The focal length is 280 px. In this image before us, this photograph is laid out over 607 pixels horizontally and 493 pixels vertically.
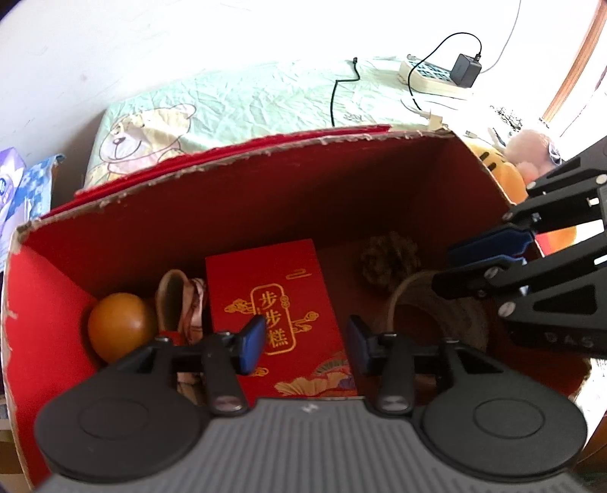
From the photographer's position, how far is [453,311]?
0.659ft

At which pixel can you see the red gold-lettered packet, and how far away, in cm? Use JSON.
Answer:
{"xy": [277, 303], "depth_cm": 18.3}

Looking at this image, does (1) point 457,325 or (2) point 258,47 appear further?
(2) point 258,47

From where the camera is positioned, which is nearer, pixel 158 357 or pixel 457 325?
pixel 158 357

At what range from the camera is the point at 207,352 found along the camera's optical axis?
0.286ft

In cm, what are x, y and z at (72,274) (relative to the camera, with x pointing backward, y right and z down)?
(-14.3, -16.7, 1.6)

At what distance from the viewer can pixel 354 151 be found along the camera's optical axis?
6.18 inches

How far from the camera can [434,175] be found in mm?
199

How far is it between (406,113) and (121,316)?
1.516 feet

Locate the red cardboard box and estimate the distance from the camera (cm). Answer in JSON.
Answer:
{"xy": [242, 212], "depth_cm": 16.7}

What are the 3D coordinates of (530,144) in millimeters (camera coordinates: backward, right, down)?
(-212, 227, -111)

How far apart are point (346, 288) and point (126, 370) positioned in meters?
0.190

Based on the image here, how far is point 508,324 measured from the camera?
0.085 meters

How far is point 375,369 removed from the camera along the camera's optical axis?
99 mm

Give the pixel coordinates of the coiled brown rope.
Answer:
(458, 314)

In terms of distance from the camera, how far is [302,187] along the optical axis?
0.169m

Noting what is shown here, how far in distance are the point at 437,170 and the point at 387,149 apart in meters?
0.057

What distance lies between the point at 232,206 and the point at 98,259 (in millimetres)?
99

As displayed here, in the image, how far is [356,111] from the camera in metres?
0.390

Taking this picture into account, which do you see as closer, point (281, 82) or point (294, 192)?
point (294, 192)
